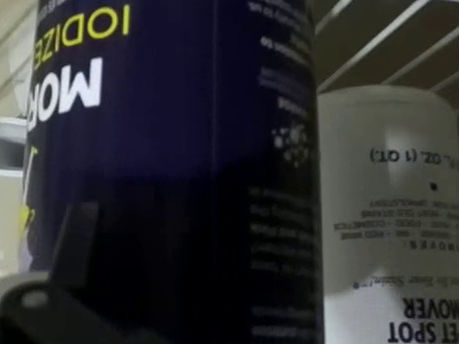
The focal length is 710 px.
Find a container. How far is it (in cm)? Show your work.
Position in the image: (171, 123)
Opposite edges: (28, 143), (315, 139)
Size in pixels = sqrt((315 - 28)^2 + (143 - 139)^2) = 287 px
Real size: about 7.4 cm
Depth = focal length * real size / size in pixels = 710 * 7.4 / 287 = 18.3 cm
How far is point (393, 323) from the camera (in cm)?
27.5
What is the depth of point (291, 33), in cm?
18.8
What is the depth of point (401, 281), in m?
0.28
